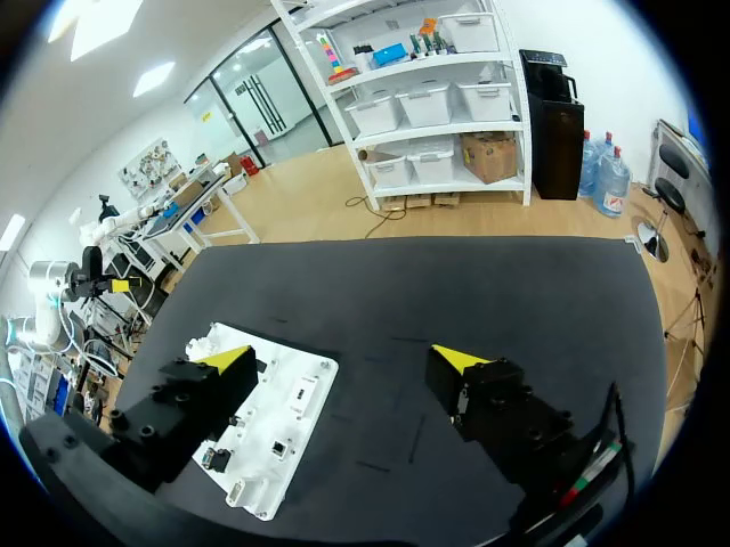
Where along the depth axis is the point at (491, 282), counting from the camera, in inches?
about 11.1 in
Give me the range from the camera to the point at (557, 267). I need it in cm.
about 24.3 cm
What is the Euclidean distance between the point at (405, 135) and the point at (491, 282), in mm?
about 1235 mm
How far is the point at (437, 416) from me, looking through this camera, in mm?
about 203 mm
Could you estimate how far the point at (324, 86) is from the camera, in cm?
about 109.3 cm
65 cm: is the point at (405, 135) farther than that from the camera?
yes
